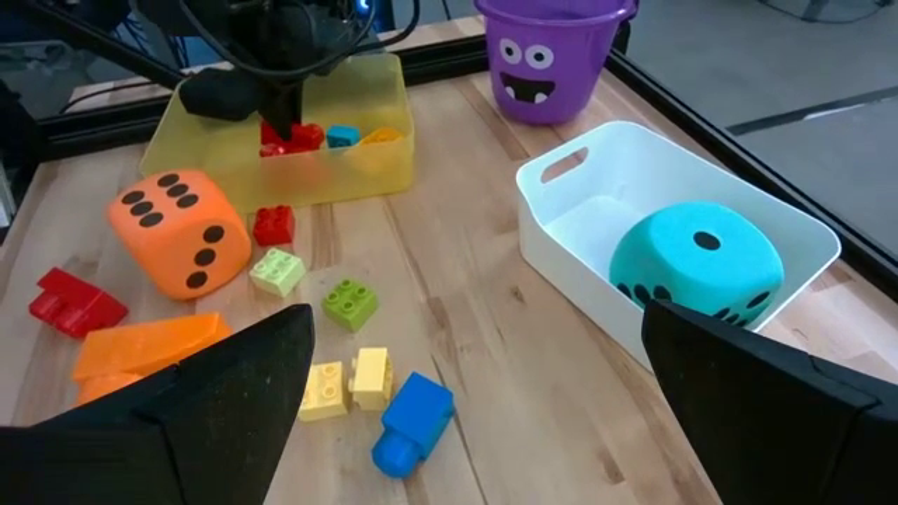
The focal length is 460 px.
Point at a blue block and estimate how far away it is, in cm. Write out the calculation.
Pixel: (418, 413)
Edge pixels: (384, 471), (436, 385)
Apparent size = sqrt((436 - 384)^2 + (471 - 385)^2) = 100 px
Physical size: about 5.9 cm
Depth = focal length * physical size / apparent size = 460 * 5.9 / 100 = 27.1 cm
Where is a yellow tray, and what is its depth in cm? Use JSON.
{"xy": [357, 97], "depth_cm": 58.6}
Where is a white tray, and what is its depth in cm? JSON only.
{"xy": [640, 174], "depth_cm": 42.5}
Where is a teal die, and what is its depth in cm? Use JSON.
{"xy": [696, 258], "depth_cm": 28.8}
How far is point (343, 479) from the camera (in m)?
0.289
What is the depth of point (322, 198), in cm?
45.8
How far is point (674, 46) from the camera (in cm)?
255.5
